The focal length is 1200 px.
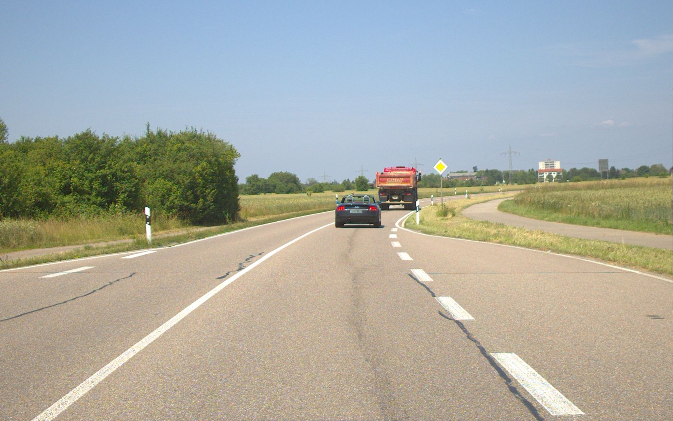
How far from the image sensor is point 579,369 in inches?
404

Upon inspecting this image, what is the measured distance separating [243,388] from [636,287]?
35.7 ft

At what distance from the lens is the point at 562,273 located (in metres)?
21.6

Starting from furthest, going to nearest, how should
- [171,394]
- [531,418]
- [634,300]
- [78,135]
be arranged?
[78,135] → [634,300] → [171,394] → [531,418]

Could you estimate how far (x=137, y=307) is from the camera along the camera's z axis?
15.3 metres

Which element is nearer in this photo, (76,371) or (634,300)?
(76,371)

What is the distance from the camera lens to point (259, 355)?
1101 centimetres

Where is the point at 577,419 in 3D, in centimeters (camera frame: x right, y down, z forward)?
(165, 143, 814)

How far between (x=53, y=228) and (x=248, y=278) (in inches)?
1141

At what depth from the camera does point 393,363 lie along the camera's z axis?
10519mm

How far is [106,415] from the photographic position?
806 centimetres

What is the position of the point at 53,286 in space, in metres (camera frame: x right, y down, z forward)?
(-4.42, 1.25, 18.87)

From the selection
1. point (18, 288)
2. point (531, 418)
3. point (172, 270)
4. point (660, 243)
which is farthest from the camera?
point (660, 243)

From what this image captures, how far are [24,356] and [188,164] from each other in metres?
59.6

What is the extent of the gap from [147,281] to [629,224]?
85.2ft

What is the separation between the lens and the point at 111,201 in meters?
62.4

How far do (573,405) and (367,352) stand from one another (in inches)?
124

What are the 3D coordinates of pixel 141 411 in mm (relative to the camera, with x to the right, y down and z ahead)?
(-1321, 1399, 8238)

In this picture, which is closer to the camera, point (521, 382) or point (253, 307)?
point (521, 382)

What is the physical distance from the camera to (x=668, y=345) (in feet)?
38.8

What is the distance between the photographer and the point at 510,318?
567 inches

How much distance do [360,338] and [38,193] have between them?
4911 cm

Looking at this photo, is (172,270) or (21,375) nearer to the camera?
(21,375)
